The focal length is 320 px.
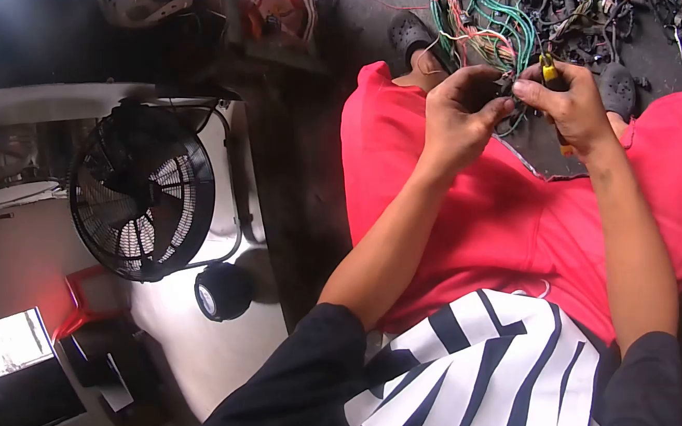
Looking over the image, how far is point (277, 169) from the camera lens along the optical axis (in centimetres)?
107.2

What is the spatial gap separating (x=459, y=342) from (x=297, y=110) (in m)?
0.887

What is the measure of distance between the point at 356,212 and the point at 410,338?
176 millimetres

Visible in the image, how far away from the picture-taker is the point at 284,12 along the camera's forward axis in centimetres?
71.7

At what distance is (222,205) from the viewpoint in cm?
117.4

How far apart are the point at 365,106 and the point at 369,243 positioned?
19.0 centimetres

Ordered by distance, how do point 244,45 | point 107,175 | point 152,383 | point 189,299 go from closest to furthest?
1. point 244,45
2. point 107,175
3. point 189,299
4. point 152,383

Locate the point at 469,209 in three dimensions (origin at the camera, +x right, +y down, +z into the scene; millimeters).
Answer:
(151, -2, 356)

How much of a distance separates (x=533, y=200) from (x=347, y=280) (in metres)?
0.241

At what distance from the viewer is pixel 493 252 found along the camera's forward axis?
1.085 feet

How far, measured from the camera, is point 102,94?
742 mm

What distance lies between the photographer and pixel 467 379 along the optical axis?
0.780ft

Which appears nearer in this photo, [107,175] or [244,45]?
[244,45]

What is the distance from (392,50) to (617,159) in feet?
2.485

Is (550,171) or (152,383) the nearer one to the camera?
(550,171)

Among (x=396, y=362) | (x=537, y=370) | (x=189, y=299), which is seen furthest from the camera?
(x=189, y=299)

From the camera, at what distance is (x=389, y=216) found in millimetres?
341

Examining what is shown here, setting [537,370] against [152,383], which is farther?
[152,383]

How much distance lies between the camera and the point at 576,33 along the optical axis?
56.2cm

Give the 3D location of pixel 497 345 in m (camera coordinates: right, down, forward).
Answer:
(0.149, 0.131, 0.265)

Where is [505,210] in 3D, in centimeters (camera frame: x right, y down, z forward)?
(19.4, 0.0, 34.5)

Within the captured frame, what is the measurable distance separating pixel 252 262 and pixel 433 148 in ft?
3.246

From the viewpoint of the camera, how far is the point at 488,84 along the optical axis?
28.4 cm
